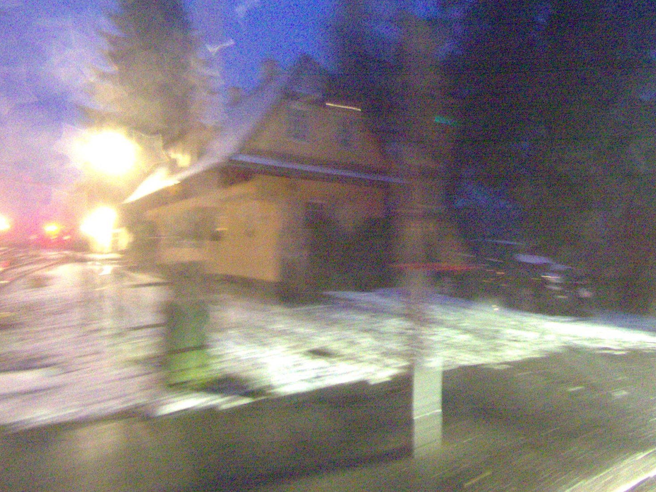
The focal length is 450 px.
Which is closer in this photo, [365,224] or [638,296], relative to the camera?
[638,296]

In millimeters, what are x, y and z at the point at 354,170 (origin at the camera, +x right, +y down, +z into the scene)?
(948, -2540, 15558)

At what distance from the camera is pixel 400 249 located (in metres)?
14.0

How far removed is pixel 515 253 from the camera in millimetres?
10501

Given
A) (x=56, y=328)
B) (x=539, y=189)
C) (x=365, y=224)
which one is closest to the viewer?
(x=56, y=328)

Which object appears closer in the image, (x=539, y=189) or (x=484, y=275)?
(x=484, y=275)

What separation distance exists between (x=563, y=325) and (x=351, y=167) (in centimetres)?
932

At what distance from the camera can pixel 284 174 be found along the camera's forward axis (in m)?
14.2

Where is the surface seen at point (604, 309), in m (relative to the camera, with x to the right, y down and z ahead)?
(6.70, 1.49, 10.37)

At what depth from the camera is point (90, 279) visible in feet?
61.7

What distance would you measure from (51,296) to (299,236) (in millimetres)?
7111

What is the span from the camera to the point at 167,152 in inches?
895

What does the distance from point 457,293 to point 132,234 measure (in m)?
27.9

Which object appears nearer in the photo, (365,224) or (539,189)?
(365,224)

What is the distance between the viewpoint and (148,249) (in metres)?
29.2

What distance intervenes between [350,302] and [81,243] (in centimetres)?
583

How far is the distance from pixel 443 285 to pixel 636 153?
5.95 metres

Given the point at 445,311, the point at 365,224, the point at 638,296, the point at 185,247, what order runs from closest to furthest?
the point at 445,311, the point at 638,296, the point at 365,224, the point at 185,247

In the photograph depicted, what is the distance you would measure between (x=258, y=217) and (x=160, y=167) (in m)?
14.5

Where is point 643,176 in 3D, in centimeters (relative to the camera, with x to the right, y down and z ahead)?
(819, -175, 1103)

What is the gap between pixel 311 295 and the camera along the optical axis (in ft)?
40.8

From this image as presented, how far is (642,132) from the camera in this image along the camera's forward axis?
36.5ft

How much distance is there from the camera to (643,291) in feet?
34.4
